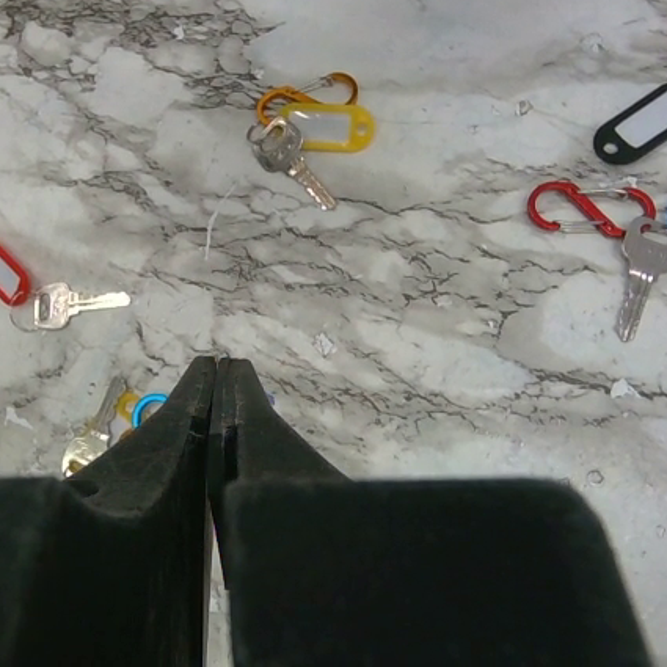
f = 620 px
Query: Is a gripper opening of 5 cm too small to fit around the yellow tag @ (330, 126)? Return a boolean.
Result: false
Query: how far and which way, in camera directions (left/right, up/down, forward/back), is the orange clip @ (284, 94) from the yellow tag @ (330, 126)? Give it in cm.
Result: 2.2 cm left / 1.9 cm up / 1.0 cm forward
